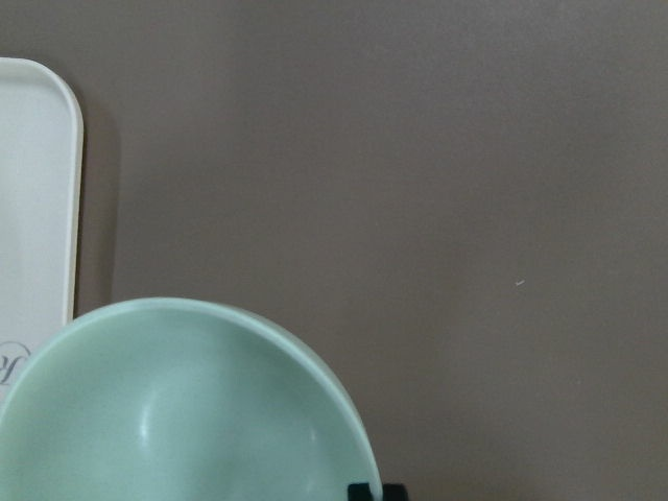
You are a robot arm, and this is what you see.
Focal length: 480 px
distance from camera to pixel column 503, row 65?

23.1 cm.

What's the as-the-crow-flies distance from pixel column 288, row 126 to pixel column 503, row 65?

10.9 cm.

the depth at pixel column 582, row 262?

23.4 cm.

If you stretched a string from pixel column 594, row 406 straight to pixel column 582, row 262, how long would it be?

7.2 cm.

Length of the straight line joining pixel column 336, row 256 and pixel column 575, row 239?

11.7 cm.

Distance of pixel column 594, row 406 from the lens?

23.8 cm.

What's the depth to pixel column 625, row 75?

22.4 cm.

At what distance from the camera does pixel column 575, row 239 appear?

23.3 cm.

